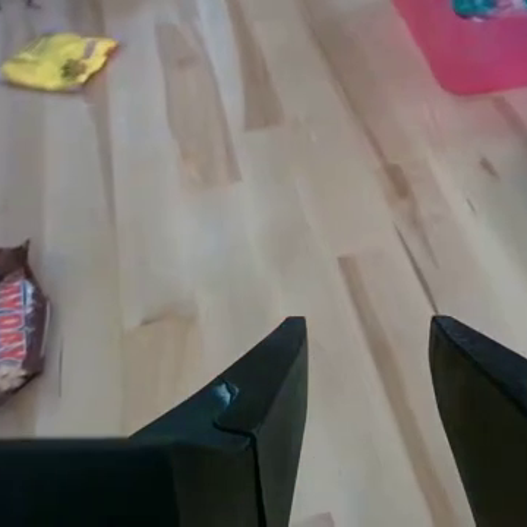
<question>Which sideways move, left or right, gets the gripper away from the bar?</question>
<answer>right</answer>
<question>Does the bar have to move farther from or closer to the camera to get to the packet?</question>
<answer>farther</answer>
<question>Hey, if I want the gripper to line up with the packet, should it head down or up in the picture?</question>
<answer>up</answer>
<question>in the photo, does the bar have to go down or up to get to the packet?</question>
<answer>up</answer>
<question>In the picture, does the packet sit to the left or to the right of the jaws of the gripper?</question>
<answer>left</answer>
